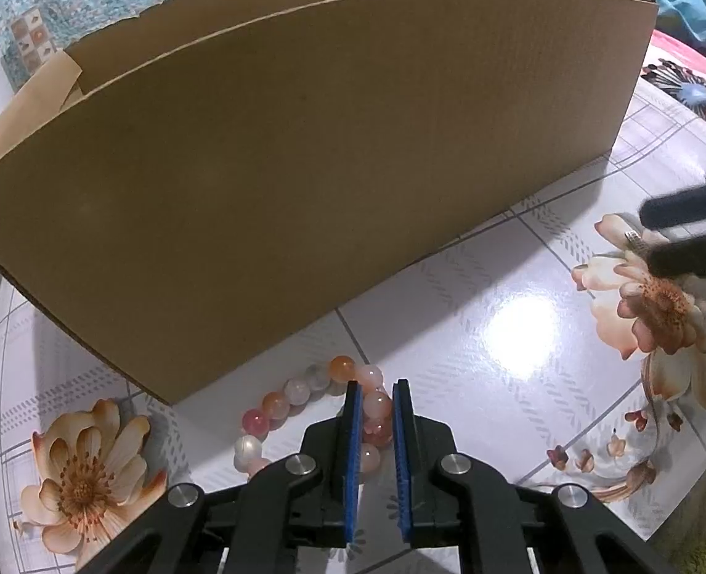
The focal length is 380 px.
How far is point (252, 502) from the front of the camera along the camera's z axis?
0.213 ft

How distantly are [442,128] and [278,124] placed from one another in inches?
2.14

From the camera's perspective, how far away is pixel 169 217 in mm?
80

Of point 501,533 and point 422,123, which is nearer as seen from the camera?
point 501,533

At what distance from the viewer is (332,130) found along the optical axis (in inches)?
3.47

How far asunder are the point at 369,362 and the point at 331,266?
38mm

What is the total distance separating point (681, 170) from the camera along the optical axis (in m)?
0.178

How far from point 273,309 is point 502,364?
8.5 centimetres

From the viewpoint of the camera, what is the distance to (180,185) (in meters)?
0.076

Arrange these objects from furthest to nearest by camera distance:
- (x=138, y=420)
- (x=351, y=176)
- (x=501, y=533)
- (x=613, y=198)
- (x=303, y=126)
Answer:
1. (x=613, y=198)
2. (x=138, y=420)
3. (x=351, y=176)
4. (x=303, y=126)
5. (x=501, y=533)

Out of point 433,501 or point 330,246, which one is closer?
point 433,501

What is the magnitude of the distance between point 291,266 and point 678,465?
0.538 feet

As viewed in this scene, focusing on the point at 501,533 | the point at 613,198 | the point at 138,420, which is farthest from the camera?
the point at 613,198

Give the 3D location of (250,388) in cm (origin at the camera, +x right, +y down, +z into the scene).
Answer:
(-3.9, 3.8, 13.6)

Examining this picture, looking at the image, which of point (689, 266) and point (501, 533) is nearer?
point (501, 533)

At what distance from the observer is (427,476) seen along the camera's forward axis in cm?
7.5

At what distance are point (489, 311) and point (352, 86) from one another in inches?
3.99

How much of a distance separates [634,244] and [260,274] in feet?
0.586

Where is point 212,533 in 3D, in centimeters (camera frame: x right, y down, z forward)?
(-2.9, 4.9, 6.1)

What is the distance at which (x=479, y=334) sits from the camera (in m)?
0.139

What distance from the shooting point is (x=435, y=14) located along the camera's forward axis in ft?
0.243

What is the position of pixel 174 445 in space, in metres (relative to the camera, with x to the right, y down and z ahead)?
(-0.069, 0.060, 0.124)

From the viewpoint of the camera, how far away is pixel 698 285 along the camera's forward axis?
13.5 cm
